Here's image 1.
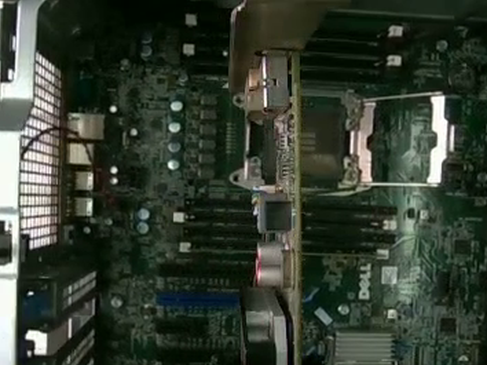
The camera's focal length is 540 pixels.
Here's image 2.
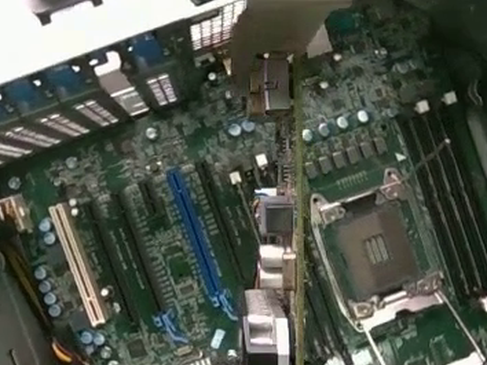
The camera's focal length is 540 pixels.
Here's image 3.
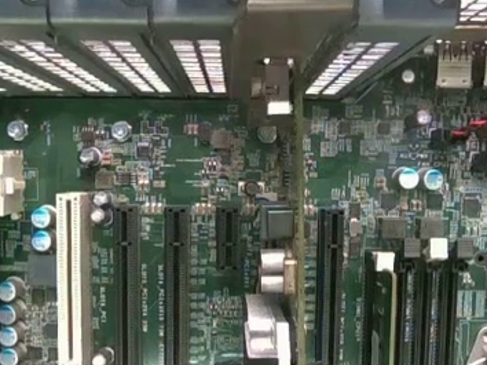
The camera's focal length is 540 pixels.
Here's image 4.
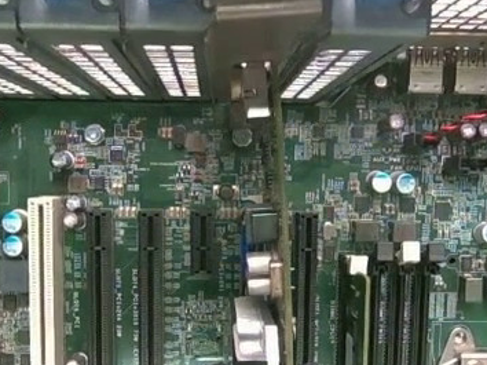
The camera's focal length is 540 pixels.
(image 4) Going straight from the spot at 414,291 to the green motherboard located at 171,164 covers 0.111 m.
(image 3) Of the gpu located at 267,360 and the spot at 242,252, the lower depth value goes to the gpu located at 267,360.
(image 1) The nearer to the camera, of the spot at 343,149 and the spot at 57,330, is the spot at 57,330.
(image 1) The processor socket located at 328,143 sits 0.393 m from the camera.
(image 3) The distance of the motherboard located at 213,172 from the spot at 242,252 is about 0.034 m.
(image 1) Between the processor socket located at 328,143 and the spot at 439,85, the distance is 0.093 m.
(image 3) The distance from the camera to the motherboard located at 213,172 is 0.219 m.
